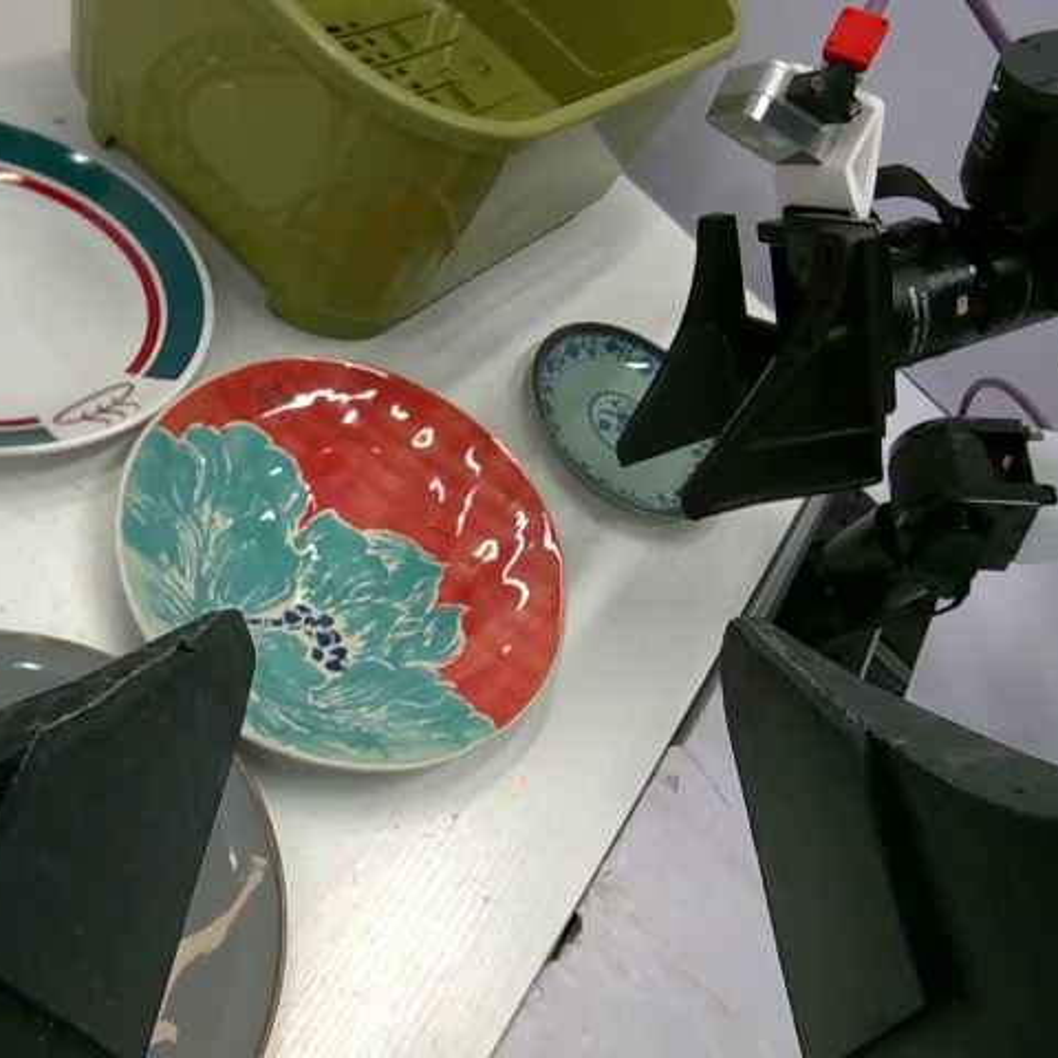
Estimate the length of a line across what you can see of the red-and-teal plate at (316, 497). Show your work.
Physical size ~ 21.3 cm
Opposite edges: (183, 395), (507, 726)
Size in the image = sqrt((507 - 183)**2 + (726 - 395)**2) = 463 px
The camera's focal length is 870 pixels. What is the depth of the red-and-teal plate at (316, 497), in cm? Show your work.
Depth = focal length * physical size / size in the image = 870 * 21.3 / 463 = 40.0 cm
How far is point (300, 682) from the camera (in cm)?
37.1
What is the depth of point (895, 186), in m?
0.381
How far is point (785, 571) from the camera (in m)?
0.570
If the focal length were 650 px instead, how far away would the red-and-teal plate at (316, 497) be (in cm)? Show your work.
Depth = focal length * physical size / size in the image = 650 * 21.3 / 463 = 29.9 cm
